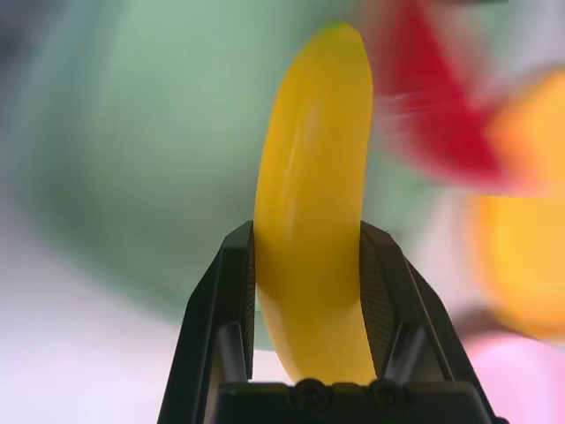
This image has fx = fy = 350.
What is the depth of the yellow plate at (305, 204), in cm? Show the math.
True size ≈ 3.5 cm
Edges: (255, 205), (361, 204)
Size in pixels = √((361 - 255)² + (205 - 204)²) = 106 px
Distance = focal length × true size / size in pixels = 350 × 3.5 / 106 = 11.6 cm
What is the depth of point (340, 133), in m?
0.105
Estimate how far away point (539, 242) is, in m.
0.248
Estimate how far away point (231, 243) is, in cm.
11.0
